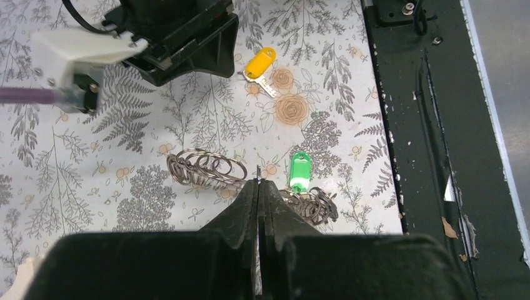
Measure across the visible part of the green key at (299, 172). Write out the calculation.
Real size ~ 4.8 cm
Opposite edges: (298, 192), (302, 152)
Size in the image = sqrt((302 - 298)**2 + (192 - 152)**2) = 40 px
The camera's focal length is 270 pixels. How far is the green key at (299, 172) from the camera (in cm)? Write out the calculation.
Depth = focal length * real size / size in the image = 270 * 4.8 / 40 = 32.4 cm
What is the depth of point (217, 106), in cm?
33.6
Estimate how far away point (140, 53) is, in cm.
19.9
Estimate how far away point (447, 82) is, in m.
0.324
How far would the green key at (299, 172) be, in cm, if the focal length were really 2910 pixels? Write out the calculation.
Depth = focal length * real size / size in the image = 2910 * 4.8 / 40 = 349.2 cm
